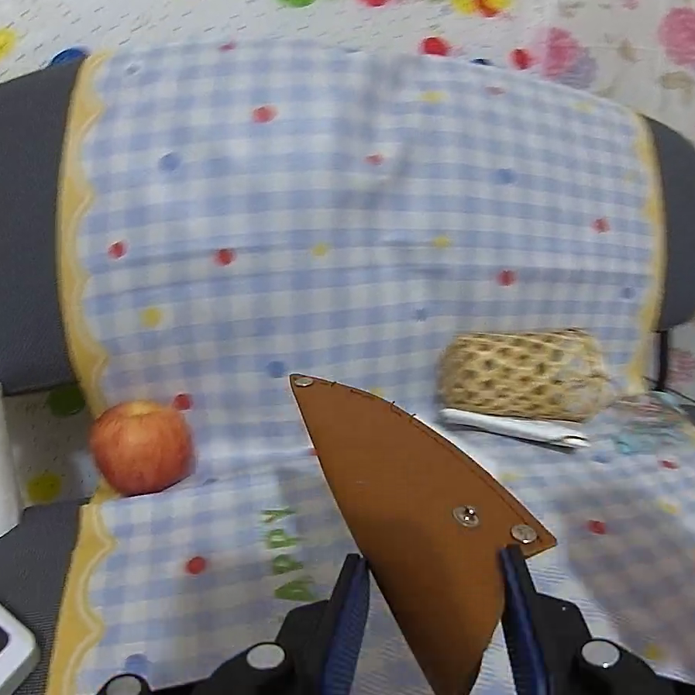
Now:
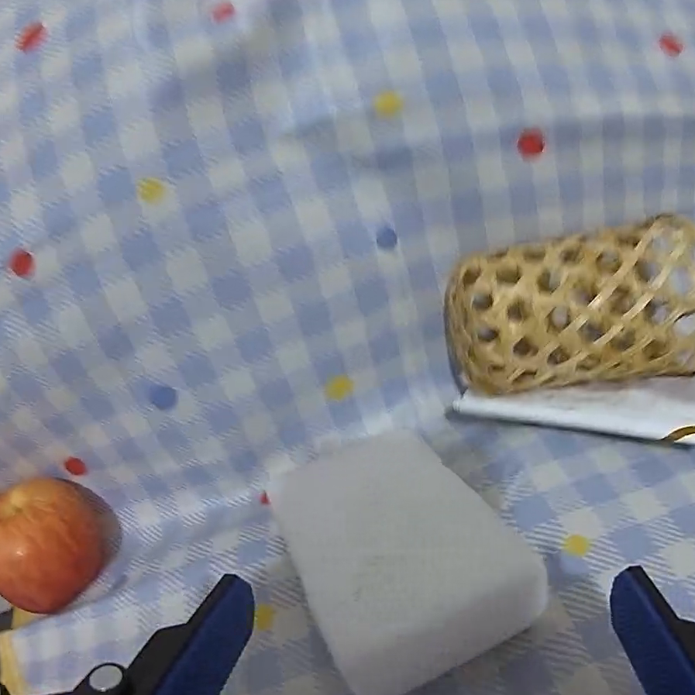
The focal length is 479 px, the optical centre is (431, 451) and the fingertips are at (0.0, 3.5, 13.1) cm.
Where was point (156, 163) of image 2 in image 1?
[327, 235]
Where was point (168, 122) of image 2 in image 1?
[338, 215]
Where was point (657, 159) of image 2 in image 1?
[577, 295]
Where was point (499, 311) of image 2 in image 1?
[476, 363]
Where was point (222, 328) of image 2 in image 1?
[326, 339]
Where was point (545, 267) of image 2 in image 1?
[504, 346]
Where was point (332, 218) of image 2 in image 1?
[397, 296]
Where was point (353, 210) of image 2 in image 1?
[407, 295]
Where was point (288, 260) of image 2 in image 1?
[371, 312]
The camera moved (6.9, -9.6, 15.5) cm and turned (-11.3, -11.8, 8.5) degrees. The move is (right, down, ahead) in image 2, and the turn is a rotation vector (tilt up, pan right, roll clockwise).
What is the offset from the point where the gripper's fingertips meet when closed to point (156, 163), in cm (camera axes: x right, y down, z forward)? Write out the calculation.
In image 1: (327, 235)
Lens distortion: too large to triangulate
Estimated depth ~ 14.5 cm
Right of the camera ~ -11.2 cm
Down from the camera ~ -11.8 cm
Offset = (right, down, depth) - fingertips = (-11.2, -11.8, 14.5) - (0.0, 3.5, 13.1) = (-11.2, -15.3, 1.4) cm
Would the fingertips close on that exact spot? no
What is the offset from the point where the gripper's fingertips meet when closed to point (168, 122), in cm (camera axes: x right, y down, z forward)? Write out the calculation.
In image 1: (338, 215)
Lens distortion: too large to triangulate
Estimated depth ~ 13.8 cm
Right of the camera ~ -10.7 cm
Down from the camera ~ -13.4 cm
Offset = (right, down, depth) - fingertips = (-10.7, -13.4, 13.8) - (0.0, 3.5, 13.1) = (-10.7, -16.9, 0.7) cm
Would the fingertips close on that exact spot? no
